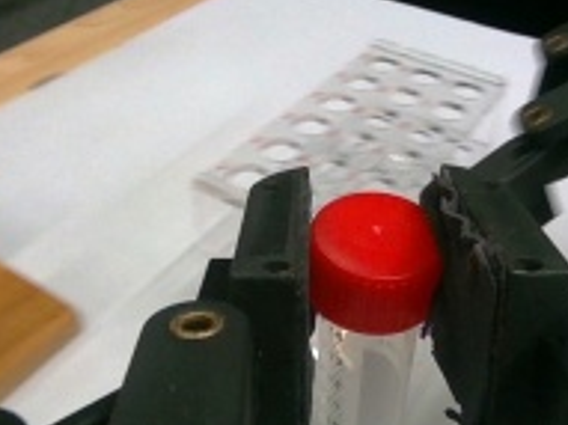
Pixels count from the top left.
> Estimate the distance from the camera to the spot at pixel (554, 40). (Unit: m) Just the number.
0.158
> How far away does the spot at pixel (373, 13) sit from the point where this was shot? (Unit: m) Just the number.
0.553
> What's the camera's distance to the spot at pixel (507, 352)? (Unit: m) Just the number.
0.072
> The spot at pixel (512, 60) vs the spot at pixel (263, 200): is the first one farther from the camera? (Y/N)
Y
